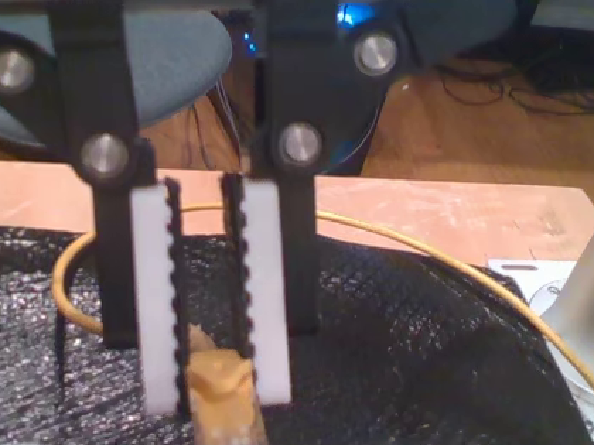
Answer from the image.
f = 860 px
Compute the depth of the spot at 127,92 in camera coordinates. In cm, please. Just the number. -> 13.9
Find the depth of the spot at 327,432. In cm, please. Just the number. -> 48.1
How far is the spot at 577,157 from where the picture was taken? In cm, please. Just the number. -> 250.1
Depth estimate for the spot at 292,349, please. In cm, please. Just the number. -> 52.2
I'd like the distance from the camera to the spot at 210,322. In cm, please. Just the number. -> 52.3
